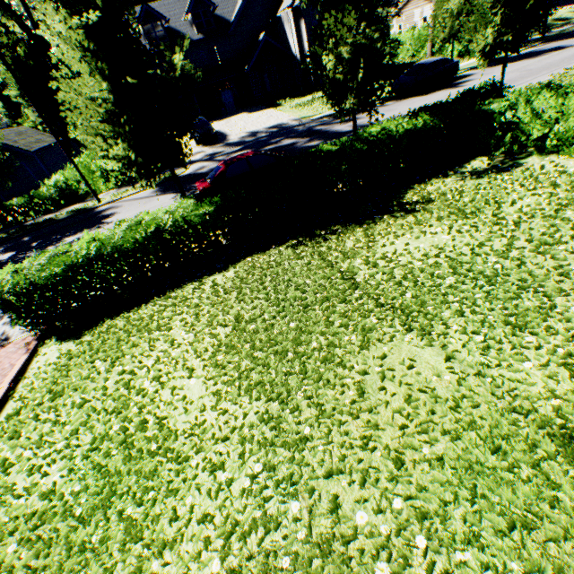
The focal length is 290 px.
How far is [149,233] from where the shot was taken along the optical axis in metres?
7.46

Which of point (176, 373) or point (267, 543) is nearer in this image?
point (267, 543)

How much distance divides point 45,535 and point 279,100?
115ft

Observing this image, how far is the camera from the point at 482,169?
8.30m

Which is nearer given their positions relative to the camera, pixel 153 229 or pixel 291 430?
pixel 291 430

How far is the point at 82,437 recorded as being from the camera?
425 cm

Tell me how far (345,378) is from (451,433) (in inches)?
50.1

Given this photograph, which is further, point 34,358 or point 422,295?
point 34,358

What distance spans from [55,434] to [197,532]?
3.31 m

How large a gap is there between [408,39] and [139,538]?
44216 millimetres

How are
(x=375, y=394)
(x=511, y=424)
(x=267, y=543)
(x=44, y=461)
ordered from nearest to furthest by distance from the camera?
(x=267, y=543)
(x=511, y=424)
(x=375, y=394)
(x=44, y=461)

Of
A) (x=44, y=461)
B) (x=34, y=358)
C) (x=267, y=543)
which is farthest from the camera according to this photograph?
(x=34, y=358)

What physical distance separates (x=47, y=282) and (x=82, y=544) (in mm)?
6354

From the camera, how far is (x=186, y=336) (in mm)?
5520

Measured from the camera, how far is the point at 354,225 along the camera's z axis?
754cm

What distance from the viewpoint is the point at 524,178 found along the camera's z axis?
22.5ft

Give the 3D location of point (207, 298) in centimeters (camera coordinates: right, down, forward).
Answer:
(-185, 26, 669)

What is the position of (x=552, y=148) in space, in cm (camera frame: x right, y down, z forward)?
(692, -362, 749)

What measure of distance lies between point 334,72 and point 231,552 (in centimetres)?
1219

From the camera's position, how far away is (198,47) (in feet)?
98.3

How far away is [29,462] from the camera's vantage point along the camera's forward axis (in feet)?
13.7

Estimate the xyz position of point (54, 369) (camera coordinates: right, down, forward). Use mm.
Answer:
(-5037, 1776, 6211)

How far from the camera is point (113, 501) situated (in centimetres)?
328
